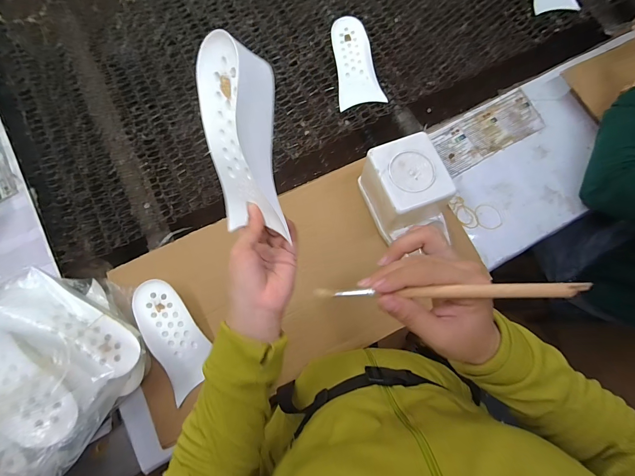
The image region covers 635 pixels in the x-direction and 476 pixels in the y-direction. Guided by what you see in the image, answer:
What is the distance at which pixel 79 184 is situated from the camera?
619mm

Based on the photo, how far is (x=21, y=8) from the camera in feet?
2.354

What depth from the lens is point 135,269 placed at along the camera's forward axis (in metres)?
0.531

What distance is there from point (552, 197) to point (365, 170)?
34.5 cm

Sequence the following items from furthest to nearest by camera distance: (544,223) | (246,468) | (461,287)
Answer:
1. (544,223)
2. (246,468)
3. (461,287)

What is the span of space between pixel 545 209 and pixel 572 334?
1.051 metres

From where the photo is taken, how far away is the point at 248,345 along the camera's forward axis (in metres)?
0.297

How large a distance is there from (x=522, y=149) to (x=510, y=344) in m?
0.474

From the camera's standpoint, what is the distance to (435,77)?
66.9 cm

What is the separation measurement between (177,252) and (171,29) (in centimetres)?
50.9

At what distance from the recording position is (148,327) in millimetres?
475

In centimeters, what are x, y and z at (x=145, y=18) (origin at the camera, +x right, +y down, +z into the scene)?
(-37.5, -48.0, 70.8)

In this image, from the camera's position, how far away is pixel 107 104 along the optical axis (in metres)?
0.671

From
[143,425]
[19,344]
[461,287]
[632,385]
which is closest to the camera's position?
[461,287]

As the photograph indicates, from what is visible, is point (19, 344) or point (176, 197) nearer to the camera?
point (19, 344)

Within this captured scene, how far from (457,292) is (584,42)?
41.99 inches

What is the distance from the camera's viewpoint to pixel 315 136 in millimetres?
639

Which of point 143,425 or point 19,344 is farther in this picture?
point 143,425

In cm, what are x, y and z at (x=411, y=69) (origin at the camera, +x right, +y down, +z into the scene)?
(19.3, -34.8, 67.2)

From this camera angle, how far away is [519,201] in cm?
57.4

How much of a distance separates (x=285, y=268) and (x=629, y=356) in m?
1.592

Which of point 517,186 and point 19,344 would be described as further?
point 517,186

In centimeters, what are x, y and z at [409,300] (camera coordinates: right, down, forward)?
(6.6, 4.5, 23.3)
